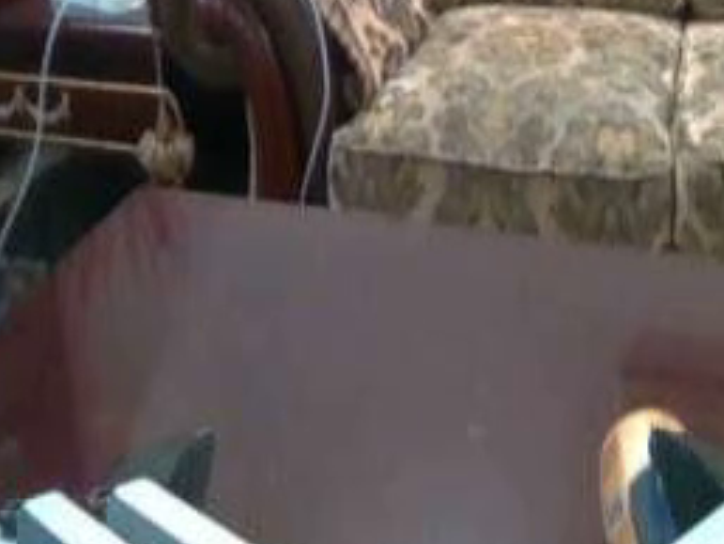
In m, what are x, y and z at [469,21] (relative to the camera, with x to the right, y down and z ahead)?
(0.211, -0.370, 1.756)

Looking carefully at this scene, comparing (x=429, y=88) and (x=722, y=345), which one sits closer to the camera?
(x=722, y=345)

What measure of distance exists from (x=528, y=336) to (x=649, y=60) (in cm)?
87.2

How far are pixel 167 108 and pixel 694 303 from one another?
1.036 metres

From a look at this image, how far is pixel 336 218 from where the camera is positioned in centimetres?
101.0

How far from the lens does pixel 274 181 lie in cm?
151.9

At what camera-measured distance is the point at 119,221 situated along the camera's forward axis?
3.398 ft

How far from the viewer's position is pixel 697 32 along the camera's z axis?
1642 mm

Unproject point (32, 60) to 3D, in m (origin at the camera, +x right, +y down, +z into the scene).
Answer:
(-0.621, -0.302, 1.716)

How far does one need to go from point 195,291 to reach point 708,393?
1.562 ft

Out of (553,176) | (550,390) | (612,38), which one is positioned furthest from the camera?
(612,38)

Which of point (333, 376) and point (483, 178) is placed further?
point (483, 178)

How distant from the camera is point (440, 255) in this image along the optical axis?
93.3cm

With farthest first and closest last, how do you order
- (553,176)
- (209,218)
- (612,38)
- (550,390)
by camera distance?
(612,38) → (553,176) → (209,218) → (550,390)

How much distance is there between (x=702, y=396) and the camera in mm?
734

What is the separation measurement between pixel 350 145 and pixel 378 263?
514 mm

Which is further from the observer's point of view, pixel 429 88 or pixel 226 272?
pixel 429 88

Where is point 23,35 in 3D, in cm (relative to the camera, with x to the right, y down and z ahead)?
(-63.2, -33.4, 169.9)

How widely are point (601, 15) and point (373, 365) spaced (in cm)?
113.1

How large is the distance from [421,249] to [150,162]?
779mm

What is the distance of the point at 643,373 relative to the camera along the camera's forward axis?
75.8cm

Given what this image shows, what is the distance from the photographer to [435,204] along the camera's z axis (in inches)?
54.26

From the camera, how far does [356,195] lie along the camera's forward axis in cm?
141.1
